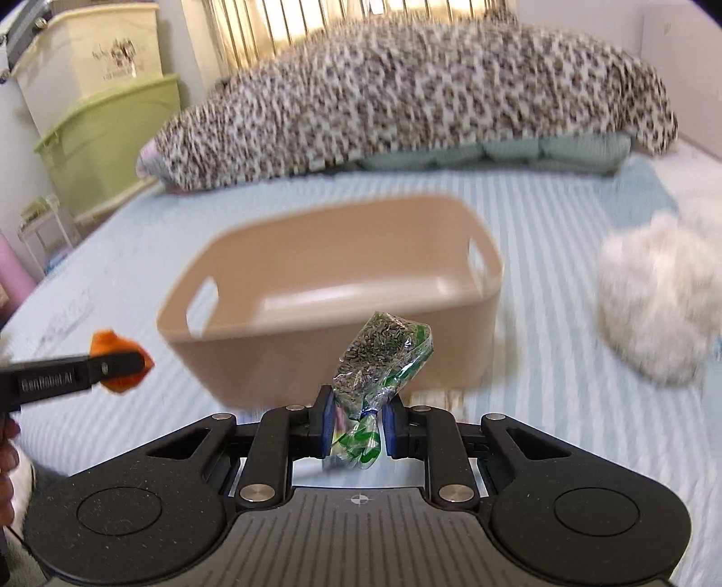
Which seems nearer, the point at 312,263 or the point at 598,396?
the point at 598,396

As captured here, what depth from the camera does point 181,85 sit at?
3.980ft

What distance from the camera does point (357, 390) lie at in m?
0.122

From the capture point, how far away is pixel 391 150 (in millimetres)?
697

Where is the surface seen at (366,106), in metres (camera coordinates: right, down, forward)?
(0.017, -0.462, 0.637)

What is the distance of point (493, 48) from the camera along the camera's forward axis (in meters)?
0.502

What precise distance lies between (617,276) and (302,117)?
0.727 meters

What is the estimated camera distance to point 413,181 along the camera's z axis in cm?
68.4

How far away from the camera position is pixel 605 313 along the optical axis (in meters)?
0.266

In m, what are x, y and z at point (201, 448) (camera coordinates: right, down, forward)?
(-0.038, 0.032, 0.071)

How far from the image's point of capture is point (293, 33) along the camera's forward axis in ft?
4.859

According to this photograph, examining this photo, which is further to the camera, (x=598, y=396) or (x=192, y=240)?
(x=192, y=240)

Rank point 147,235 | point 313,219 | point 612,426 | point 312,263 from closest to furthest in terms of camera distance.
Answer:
point 612,426, point 313,219, point 312,263, point 147,235

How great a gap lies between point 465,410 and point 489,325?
0.085 metres

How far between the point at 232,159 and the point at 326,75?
1.139 feet

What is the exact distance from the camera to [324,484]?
0.250m

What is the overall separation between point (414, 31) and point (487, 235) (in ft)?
2.278

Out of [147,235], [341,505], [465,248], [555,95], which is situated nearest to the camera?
[341,505]

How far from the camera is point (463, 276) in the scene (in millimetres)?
364

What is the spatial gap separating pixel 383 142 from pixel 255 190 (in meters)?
0.350

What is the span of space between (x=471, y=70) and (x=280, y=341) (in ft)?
2.206

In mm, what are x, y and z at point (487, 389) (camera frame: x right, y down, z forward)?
(117, 66, 289)

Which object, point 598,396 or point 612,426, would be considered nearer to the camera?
point 612,426
